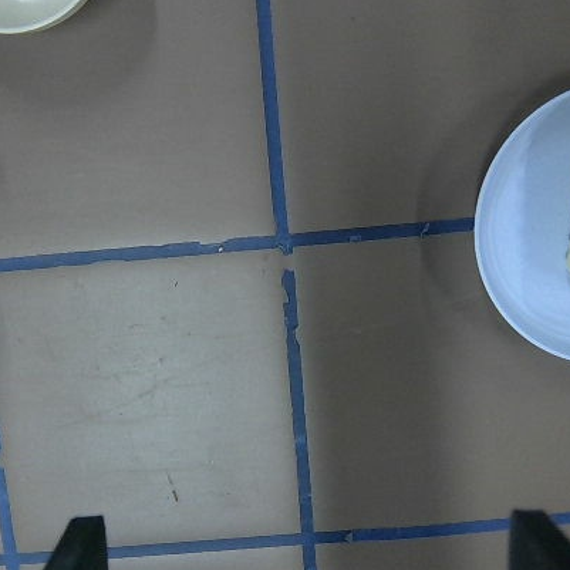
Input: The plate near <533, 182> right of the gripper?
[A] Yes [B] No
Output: A
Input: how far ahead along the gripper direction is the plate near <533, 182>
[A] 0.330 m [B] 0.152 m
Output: A
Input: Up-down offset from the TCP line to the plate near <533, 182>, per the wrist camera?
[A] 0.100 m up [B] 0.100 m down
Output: A
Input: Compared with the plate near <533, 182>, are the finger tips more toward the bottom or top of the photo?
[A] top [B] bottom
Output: B
